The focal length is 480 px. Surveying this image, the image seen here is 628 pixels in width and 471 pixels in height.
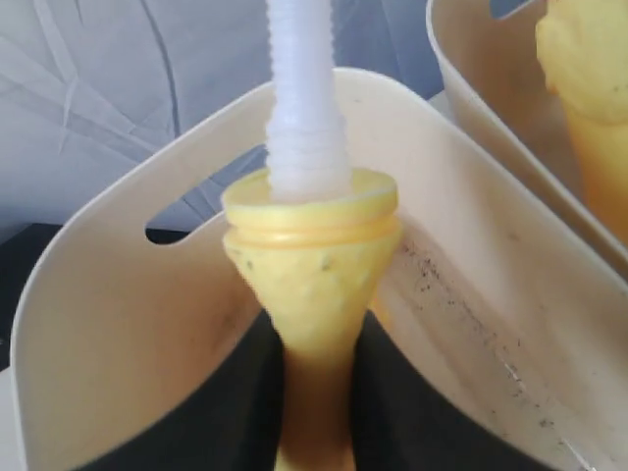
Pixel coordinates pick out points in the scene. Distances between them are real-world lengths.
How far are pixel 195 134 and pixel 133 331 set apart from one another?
94 mm

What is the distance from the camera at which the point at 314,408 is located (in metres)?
0.097

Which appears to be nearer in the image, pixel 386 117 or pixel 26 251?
pixel 386 117

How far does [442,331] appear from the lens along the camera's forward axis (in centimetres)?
26.9

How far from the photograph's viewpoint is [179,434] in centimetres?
6.6

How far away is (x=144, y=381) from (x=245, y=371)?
0.152 m

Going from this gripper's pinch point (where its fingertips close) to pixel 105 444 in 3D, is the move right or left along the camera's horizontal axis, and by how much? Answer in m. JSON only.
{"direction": "left", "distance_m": 0.077}

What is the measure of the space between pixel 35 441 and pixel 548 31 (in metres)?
0.228

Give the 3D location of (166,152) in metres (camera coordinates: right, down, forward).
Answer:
(-0.060, -0.025, 0.197)

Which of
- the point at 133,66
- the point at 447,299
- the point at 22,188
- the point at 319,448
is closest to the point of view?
the point at 319,448

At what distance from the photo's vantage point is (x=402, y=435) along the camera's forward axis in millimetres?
67

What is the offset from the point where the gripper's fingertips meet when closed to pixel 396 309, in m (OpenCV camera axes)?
(0.048, 0.025, 0.164)

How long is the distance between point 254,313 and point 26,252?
0.514 metres

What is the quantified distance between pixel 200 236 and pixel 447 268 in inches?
5.40

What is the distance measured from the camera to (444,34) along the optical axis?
0.670 ft

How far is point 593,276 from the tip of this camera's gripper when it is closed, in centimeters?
7.9

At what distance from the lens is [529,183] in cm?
15.0

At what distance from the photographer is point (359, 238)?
3.41 inches

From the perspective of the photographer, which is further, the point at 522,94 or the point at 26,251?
the point at 26,251

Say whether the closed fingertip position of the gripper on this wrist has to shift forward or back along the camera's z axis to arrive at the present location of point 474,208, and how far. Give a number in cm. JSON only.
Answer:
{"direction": "forward", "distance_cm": 7.1}

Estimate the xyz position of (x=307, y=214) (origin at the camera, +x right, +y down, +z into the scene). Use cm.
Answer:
(-0.1, 0.0, 8.3)

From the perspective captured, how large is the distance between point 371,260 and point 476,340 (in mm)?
196

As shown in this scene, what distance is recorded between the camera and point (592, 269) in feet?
0.438

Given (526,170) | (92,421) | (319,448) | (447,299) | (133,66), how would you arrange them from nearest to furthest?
(319,448), (526,170), (92,421), (447,299), (133,66)

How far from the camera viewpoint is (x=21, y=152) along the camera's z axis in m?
0.418

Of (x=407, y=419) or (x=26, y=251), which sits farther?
(x=26, y=251)

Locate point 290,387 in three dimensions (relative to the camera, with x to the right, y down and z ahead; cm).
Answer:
(-0.4, 3.5, 9.7)
